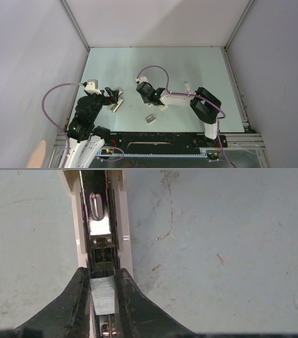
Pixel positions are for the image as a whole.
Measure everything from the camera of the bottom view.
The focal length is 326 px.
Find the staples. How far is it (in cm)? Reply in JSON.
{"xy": [101, 295], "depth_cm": 15.2}
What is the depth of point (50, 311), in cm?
9.5
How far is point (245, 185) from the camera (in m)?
0.181
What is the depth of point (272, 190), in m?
0.181
